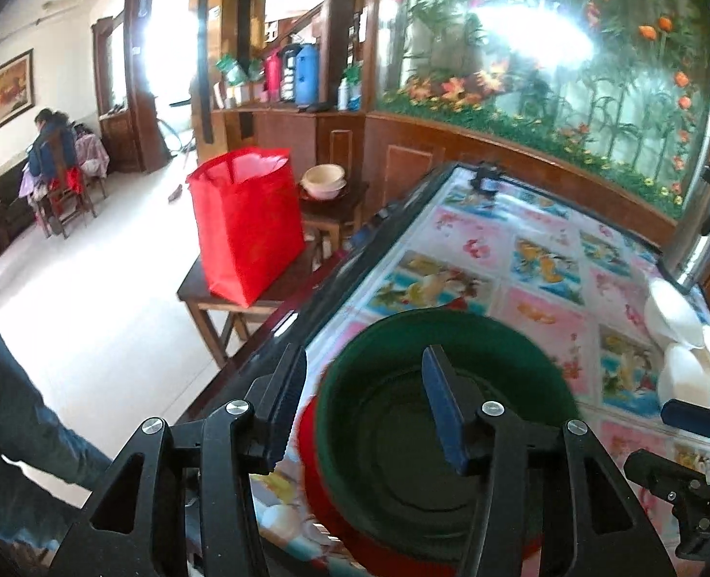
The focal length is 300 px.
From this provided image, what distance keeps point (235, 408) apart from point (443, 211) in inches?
18.67

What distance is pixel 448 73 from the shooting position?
104.2cm

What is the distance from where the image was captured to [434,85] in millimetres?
1098

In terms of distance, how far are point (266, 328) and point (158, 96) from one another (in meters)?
4.029

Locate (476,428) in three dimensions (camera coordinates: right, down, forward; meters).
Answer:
(0.033, 0.038, 0.070)

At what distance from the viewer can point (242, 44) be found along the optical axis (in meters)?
1.360

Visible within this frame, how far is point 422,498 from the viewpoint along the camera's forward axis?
0.152 metres

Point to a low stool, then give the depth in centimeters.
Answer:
(207, 299), 68.6 centimeters

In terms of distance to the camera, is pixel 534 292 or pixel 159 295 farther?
pixel 159 295

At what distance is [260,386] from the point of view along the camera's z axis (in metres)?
0.091

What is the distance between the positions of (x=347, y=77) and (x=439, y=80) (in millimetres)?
453

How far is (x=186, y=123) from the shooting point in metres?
3.003

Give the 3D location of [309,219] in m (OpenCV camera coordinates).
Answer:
(-0.151, -0.228, 0.970)

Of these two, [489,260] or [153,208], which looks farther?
[153,208]

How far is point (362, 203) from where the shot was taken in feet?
3.964

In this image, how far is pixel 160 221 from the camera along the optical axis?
1.847m

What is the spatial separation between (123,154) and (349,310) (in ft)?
13.280

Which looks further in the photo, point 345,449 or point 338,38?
point 338,38
